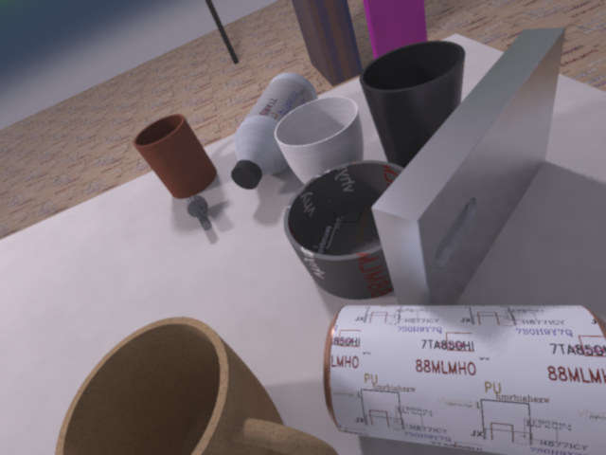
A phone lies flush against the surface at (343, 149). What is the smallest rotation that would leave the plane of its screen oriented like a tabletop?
87 degrees
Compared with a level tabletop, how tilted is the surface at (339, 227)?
0 degrees
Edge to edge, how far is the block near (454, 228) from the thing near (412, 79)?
19 mm
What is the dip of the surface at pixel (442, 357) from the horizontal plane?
13 degrees
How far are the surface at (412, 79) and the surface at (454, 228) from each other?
153 mm
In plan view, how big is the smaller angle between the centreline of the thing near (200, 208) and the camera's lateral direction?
61 degrees
